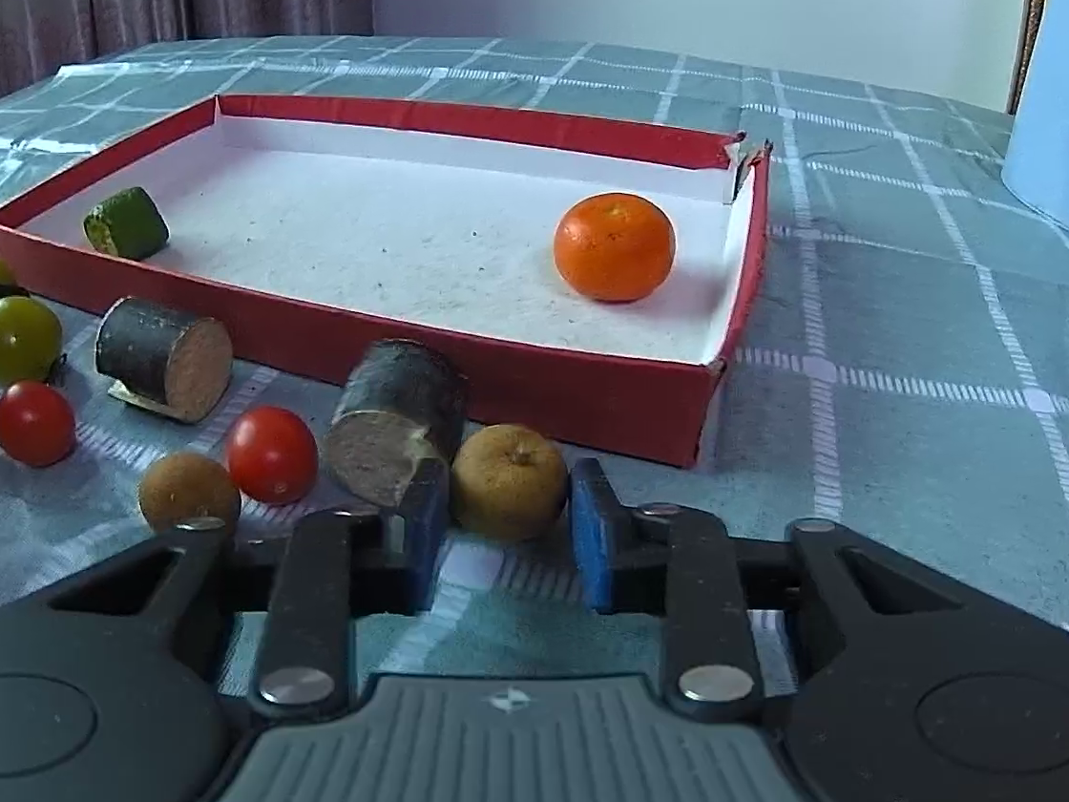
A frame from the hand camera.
Input: Could you tell me the width of the bright orange mandarin in cm? Round it.
Output: 4cm.
Input: What is the depth value of the tray in cm? Round it.
Output: 20cm.
Input: Which one's nearer, the bright orange mandarin or the tan-brown fruit?
Output: The tan-brown fruit.
